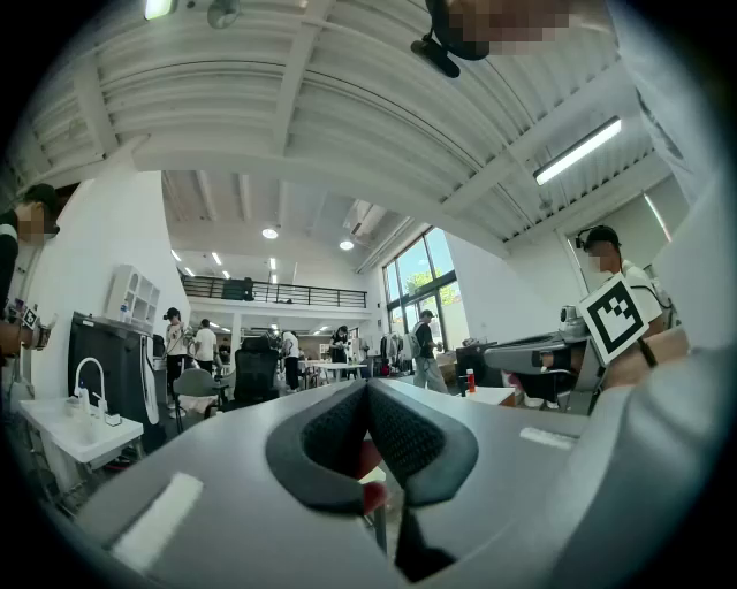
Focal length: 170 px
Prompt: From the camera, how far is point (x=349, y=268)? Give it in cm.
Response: Depth: 778.3 cm.

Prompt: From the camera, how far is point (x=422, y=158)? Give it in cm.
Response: Depth: 136.5 cm.

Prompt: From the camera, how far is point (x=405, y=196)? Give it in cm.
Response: Depth: 162.6 cm.

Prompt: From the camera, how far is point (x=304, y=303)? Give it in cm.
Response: Depth: 675.0 cm.

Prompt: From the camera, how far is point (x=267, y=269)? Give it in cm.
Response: Depth: 684.0 cm.

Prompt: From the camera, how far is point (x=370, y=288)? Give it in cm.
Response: Depth: 757.4 cm.

